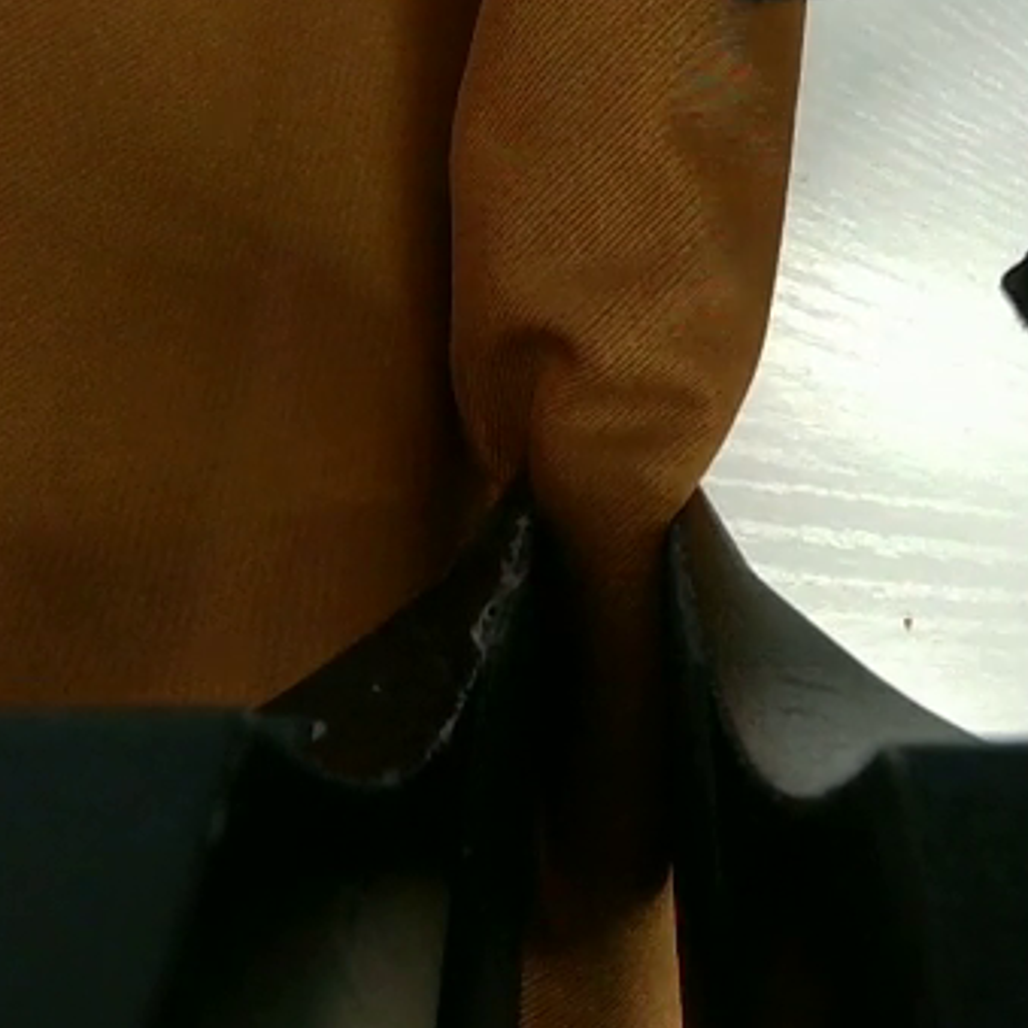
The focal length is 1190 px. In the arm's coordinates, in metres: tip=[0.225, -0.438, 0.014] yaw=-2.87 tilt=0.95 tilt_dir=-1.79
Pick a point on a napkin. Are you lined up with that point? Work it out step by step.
Napkin: pixel (623, 159)
Spot straight below the gripper: (556, 485)
Error right in the image ≈ -0.009 m (measured parallel to the ground, though from here the point appears right of the landing spot)
Error up in the image ≈ 0.040 m
Image right, in the arm's axes = (cos(yaw), sin(yaw)) = (cos(-2.87), sin(-2.87)) = (-0.963, -0.268)
Image up, in the arm's axes = (-sin(yaw), cos(yaw)) = (0.268, -0.963)
Move = error right × image right + error up × image up = -0.009 × (-0.963, -0.268) + 0.040 × (0.268, -0.963) = (0.019, -0.036) m
Goal = tip + move = (0.225, -0.438) + (0.019, -0.036) = (0.244, -0.474) m
Distance to move = √(0.019² + (-0.036)²) = 0.041 m
Lined up (within 0.02 m)? 0.041 ≥ 0.02, so no
